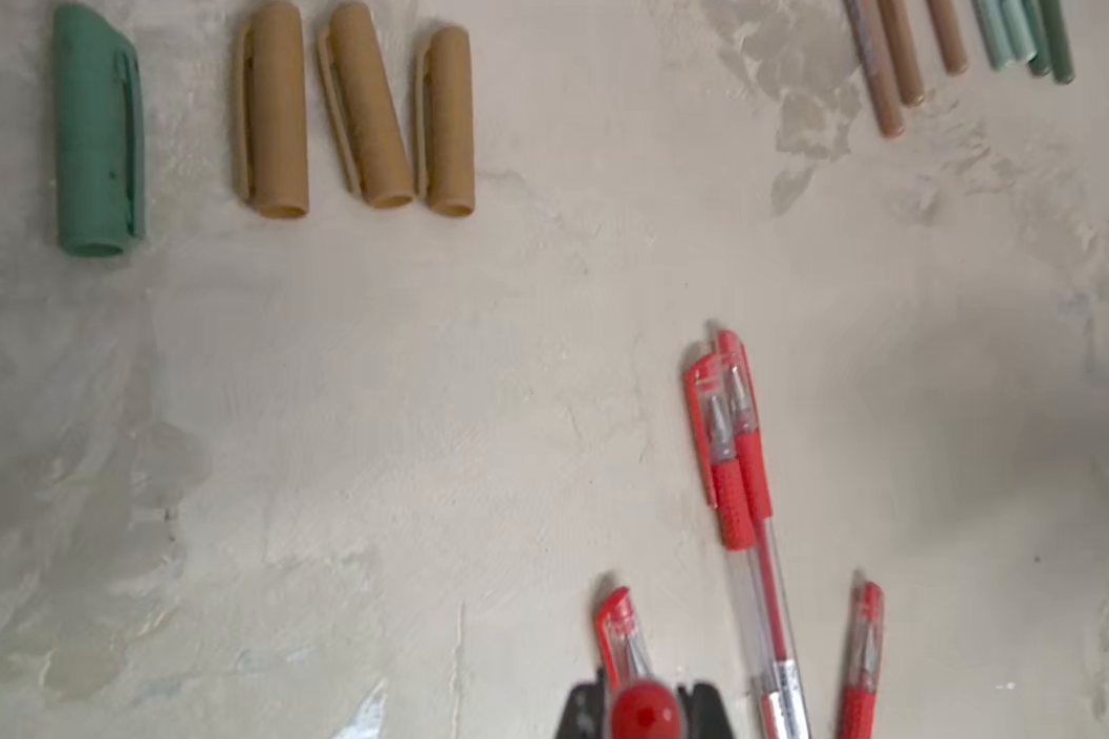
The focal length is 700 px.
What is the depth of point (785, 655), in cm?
25.4
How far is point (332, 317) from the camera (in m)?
0.201
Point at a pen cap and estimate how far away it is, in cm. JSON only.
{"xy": [273, 173], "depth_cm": 19.1}
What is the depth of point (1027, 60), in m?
0.449
